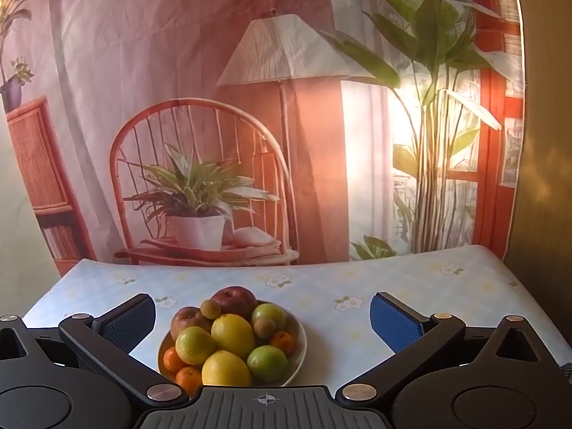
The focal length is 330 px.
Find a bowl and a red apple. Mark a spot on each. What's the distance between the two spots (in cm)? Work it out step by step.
Bowl: at (294, 326), depth ≈ 42.5 cm
Red apple: at (239, 300), depth ≈ 43.8 cm
Offset across the image ≈ 8.0 cm
Depth offset = 43.8 - 42.5 = 1.3 cm
Straight-line distance = sqrt(offset across the image^2 + depth offset^2) = sqrt(8.0^2 + 1.3^2) = 8.1 cm
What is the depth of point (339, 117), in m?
0.575
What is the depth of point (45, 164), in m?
0.706
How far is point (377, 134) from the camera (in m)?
0.579
